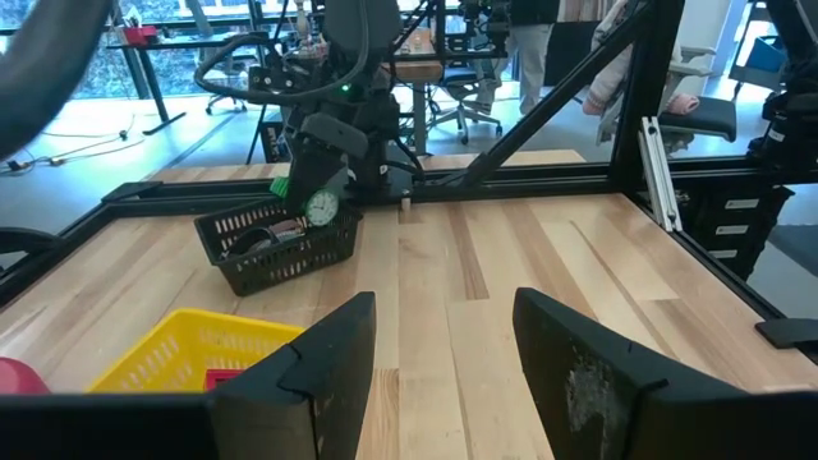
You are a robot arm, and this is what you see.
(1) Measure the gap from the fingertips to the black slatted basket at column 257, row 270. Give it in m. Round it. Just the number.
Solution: 0.35
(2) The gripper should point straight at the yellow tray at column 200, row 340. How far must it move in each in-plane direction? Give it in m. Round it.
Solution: 0.17 to the left; 0.13 down
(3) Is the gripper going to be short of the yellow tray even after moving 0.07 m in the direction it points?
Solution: yes
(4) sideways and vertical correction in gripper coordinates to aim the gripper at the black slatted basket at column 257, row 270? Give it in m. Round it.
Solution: 0.17 to the left; 0.12 down
